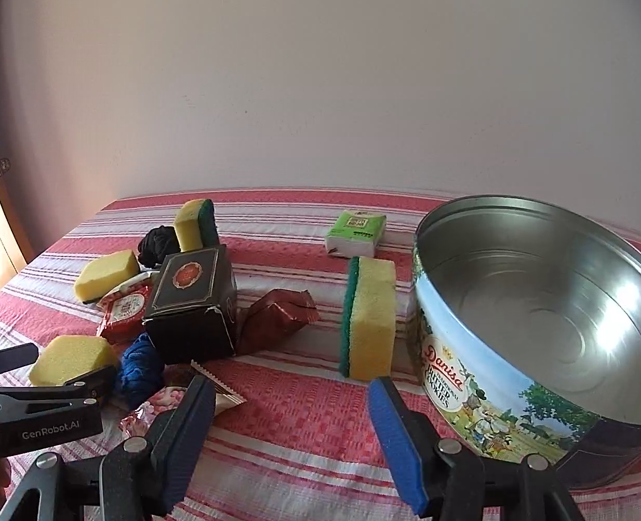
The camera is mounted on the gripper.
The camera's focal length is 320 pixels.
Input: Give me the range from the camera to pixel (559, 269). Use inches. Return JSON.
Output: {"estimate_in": 10.0}
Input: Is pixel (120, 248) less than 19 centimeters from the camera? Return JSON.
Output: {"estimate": false}
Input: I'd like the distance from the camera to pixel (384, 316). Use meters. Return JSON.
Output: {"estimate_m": 0.162}
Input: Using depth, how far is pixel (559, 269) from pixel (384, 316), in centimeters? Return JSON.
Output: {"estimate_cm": 22.6}
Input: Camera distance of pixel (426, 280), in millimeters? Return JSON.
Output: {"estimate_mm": 163}
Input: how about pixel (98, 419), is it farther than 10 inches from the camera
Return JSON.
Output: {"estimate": false}
